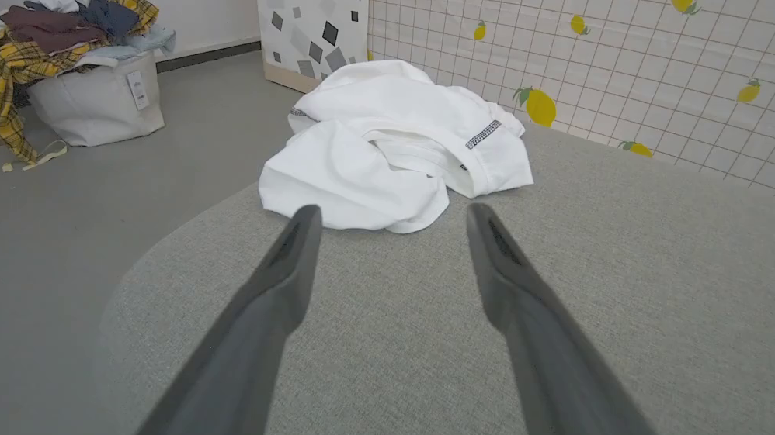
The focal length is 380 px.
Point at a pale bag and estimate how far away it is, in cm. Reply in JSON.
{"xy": [96, 105], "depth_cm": 107.3}
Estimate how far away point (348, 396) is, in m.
0.212
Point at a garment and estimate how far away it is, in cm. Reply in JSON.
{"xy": [400, 138], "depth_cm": 35.6}
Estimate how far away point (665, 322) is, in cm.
24.7
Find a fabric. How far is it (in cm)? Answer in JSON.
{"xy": [714, 281], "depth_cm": 27.6}
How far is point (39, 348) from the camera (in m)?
0.628
